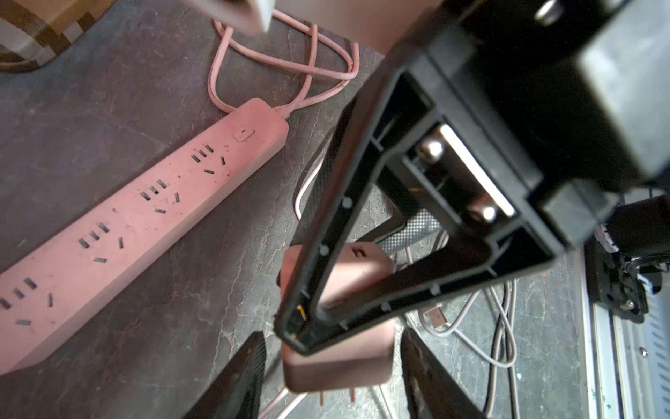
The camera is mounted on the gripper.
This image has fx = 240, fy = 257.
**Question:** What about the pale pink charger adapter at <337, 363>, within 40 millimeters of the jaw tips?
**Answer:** yes

